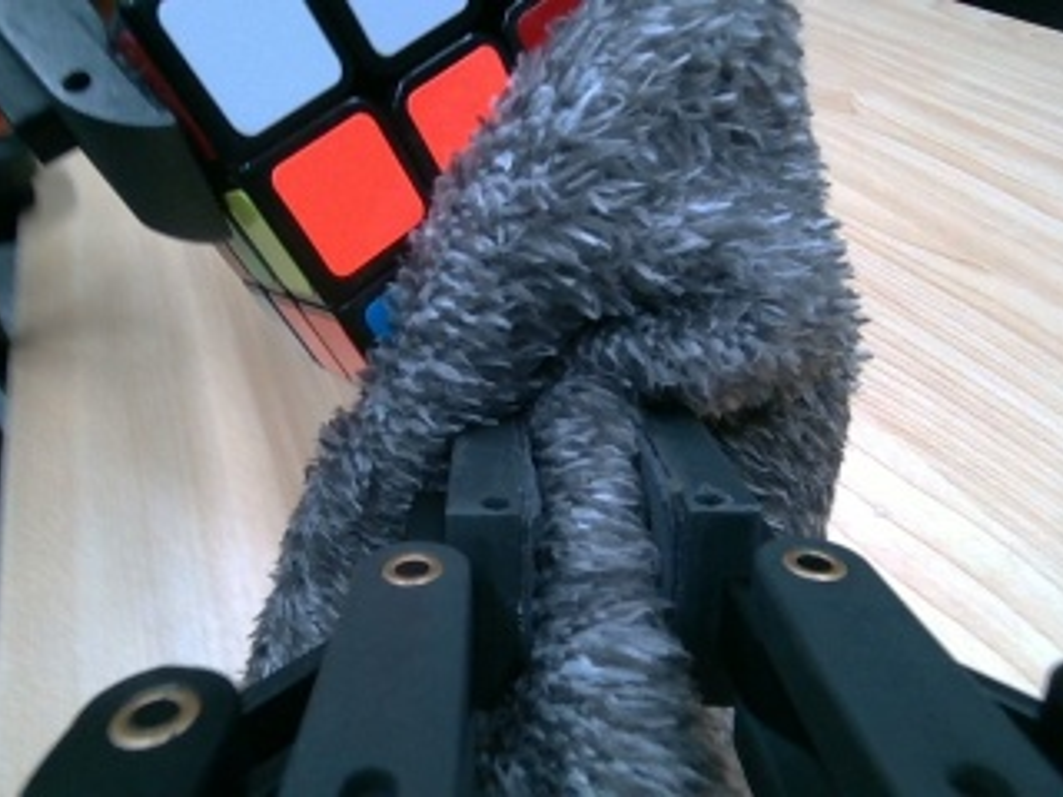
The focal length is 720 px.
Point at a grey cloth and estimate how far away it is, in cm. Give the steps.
Location: (639, 313)
Edges: (392, 311), (837, 469)
Size in the image = √((837 − 392)² + (469 − 311)²) = 472 px
True size ≈ 6.7 cm
Depth = focal length × true size ÷ size in the image = 720 × 6.7 ÷ 472 = 10.2 cm
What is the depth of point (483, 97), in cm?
12.9
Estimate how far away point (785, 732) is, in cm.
6.4
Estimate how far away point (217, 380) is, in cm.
26.3
